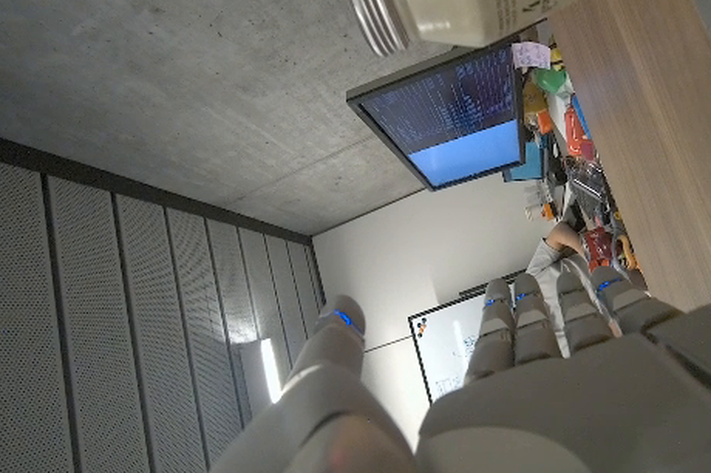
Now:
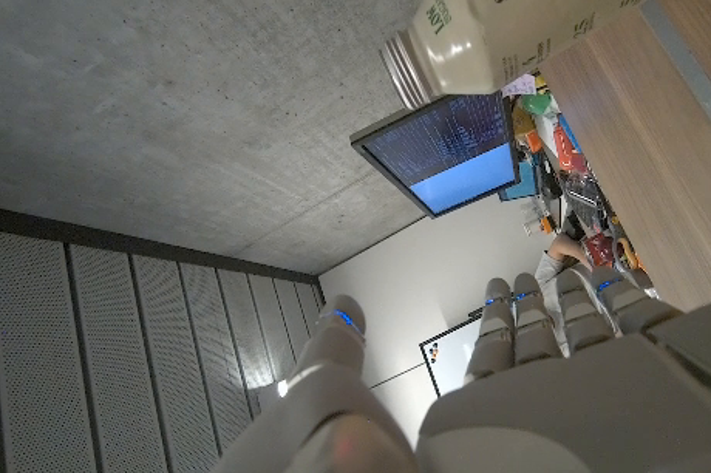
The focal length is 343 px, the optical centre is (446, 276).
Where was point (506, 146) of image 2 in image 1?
[513, 123]
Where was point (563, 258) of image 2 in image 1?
[560, 248]
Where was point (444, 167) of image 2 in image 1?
[446, 138]
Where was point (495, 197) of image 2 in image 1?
[498, 176]
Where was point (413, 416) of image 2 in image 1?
[398, 392]
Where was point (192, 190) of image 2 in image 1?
[181, 133]
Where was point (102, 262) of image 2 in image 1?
[83, 198]
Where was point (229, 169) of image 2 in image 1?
[221, 114]
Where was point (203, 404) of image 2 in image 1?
[183, 354]
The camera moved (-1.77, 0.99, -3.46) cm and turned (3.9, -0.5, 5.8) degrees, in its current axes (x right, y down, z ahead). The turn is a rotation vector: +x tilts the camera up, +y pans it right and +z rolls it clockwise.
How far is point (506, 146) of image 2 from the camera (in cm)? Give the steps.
In image 1: (513, 123)
Lens distortion: small, but non-square pixels can throw off triangulation
Estimated depth ≈ 105.2 cm
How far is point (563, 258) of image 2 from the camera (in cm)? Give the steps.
In image 1: (560, 248)
Lens distortion: small
Without the rotation = (560, 248) rotated by (-3.9, 0.5, -5.8) degrees = (561, 260)
Disparity in x = 561 − 563 = -2 px, too small to triangulate
Estimated depth ≈ 160.7 cm
